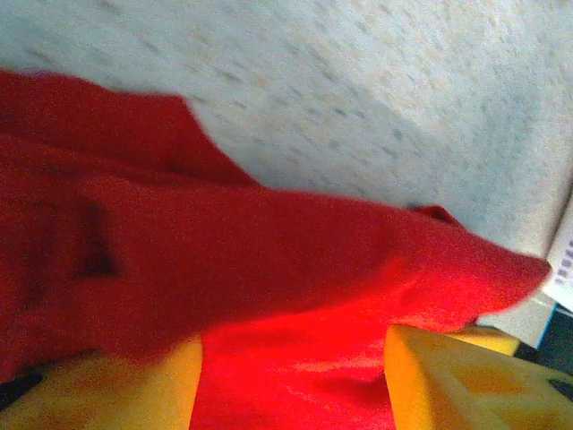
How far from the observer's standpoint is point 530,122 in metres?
0.24

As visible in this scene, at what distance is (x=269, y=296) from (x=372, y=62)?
0.09 metres

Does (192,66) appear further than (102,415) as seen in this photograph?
Yes

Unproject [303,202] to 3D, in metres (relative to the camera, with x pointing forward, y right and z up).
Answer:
(0.101, 0.005, 0.003)

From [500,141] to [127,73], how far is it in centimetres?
22.0

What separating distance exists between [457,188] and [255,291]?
155mm

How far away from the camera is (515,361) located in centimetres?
7.0

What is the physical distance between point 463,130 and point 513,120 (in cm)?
6.4

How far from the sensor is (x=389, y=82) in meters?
0.14

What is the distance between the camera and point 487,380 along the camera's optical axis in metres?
0.07

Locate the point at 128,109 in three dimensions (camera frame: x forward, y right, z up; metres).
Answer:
(0.079, -0.036, 0.024)

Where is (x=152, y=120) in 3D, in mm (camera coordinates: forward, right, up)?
(83, -32, 23)

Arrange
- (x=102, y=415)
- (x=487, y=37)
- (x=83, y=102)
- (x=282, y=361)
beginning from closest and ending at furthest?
(x=102, y=415) < (x=83, y=102) < (x=282, y=361) < (x=487, y=37)

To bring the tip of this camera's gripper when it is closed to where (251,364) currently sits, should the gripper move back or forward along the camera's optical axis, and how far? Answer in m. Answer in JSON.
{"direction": "forward", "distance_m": 0.022}

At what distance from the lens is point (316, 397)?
14.0 cm

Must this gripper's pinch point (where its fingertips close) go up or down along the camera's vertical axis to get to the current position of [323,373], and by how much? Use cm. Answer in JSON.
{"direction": "down", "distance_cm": 2.8}

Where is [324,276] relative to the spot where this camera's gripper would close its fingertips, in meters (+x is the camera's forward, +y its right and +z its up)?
(0.010, 0.010, 0.016)

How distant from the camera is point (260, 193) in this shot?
0.09m

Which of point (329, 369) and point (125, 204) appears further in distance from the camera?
point (329, 369)

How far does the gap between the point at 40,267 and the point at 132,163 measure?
3.0cm

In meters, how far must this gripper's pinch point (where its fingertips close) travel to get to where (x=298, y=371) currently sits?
0.04

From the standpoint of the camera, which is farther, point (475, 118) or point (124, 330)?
point (475, 118)

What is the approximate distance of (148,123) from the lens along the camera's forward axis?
83 millimetres

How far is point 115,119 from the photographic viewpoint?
7.8 cm

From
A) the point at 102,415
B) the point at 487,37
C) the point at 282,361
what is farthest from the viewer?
the point at 487,37

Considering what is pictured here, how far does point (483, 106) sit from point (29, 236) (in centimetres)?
21.0

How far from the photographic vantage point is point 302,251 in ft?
0.32
